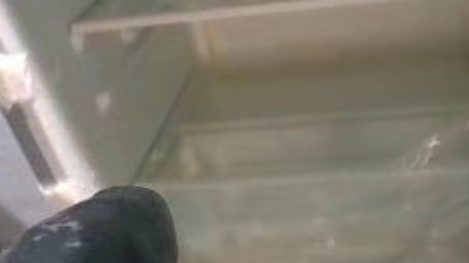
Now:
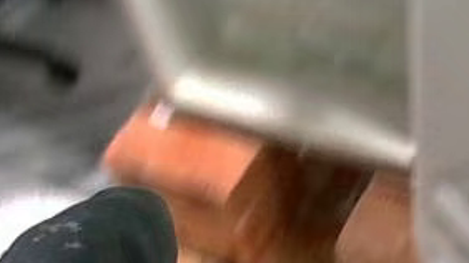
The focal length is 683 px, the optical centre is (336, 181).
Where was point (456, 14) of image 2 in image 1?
out of view
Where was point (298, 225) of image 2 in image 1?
out of view
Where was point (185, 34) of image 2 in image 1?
out of view
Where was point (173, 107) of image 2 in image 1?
out of view
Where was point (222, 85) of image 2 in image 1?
out of view
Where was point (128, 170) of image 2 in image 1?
out of view
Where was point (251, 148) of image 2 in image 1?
out of view
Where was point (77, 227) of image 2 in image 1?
on the gripper
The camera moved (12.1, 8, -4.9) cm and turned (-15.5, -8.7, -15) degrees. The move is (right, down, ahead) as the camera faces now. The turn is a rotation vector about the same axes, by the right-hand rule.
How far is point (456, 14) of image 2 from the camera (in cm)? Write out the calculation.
Same point in image 1: out of view, so can't triangulate
Depth by eye ≈ 43.7 cm
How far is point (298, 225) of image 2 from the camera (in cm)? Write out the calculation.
Same point in image 1: out of view, so can't triangulate
Depth by eye ≈ 103.4 cm
